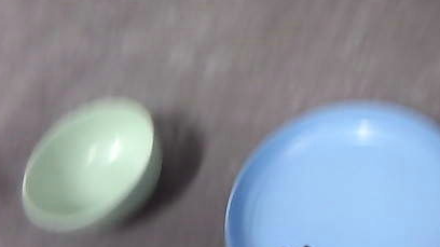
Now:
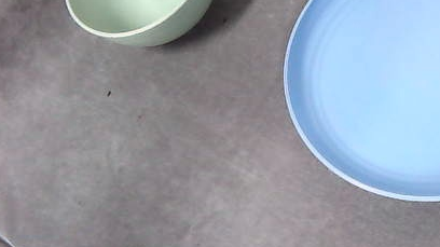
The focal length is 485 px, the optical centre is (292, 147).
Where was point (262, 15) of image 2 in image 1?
[204, 187]
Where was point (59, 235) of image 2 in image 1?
out of view
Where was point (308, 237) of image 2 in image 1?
out of view
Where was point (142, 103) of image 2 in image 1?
out of view
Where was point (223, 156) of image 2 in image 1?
out of view
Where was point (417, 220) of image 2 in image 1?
out of view
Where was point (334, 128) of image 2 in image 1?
out of view
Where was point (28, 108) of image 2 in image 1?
out of view
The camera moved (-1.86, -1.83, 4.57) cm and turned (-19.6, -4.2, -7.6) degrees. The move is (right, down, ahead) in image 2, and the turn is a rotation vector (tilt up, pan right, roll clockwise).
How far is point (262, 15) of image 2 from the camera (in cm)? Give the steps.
In image 1: (204, 187)
Lens distortion: small
Without the rotation = (204, 187) rotated by (19.6, 4.2, 7.6) degrees = (245, 9)
Parallax in x = 245 − 262 = -17 px
Pixels from centre = 245 − 292 = -47 px
Depth = (focal length × move right − pixels from centre × move ahead) ÷ parallax = (485 × (-1.86) − (-47) × 4.57) ÷ (-17) = (-902.1 − (-214.79)) ÷ (-17) = -687.31 ÷ (-17) = 40.4 cm
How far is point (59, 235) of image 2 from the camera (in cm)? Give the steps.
In image 1: out of view, so can't triangulate
Estimated depth ≈ 40.1 cm
